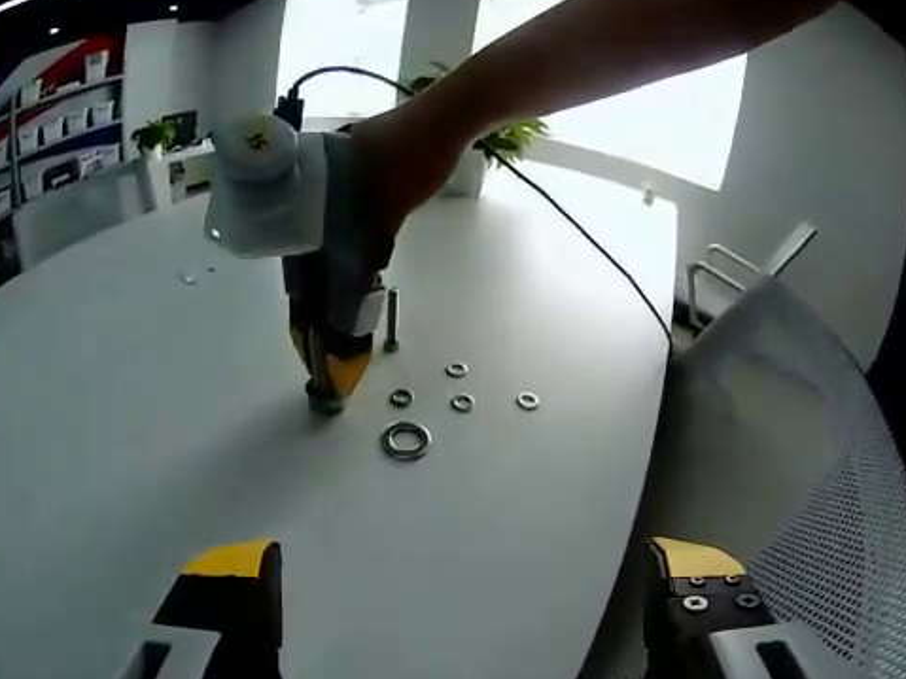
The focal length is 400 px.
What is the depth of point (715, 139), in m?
1.51
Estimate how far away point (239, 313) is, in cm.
40.4
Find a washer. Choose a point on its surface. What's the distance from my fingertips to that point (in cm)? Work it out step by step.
Where the fingertips would meet: at (461, 560), depth ≈ 11.6 cm
Washer: at (405, 454), depth ≈ 27.4 cm
Forward = object depth - fingertip depth = 27.4 - 11.6 = 15.8 cm
Right of the fingertips ≈ -3.4 cm
Down from the fingertips ≈ -0.2 cm
Total distance = √(forward² + right² + down²) = √(15.8² + (-3.4)² + (-0.2)²) = 16.2 cm
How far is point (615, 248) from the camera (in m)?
0.74
